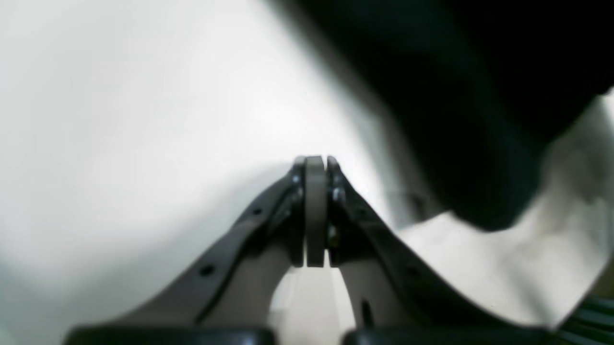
### Depth to the spot at pixel (265, 13), please. Tell me briefly.
Depth: 124 millimetres.

### What's the distance to the spot at pixel (160, 133) from the camera position? Tell me briefly.
The spot at pixel (160, 133) sits about 113 millimetres away.

### What is the depth value of the spot at pixel (237, 256)? Tell me briefly.
Depth: 67 millimetres.

### Checking: how far is the spot at pixel (68, 63) from my camera right now? Tell me briefly.
About 106 millimetres from the camera.

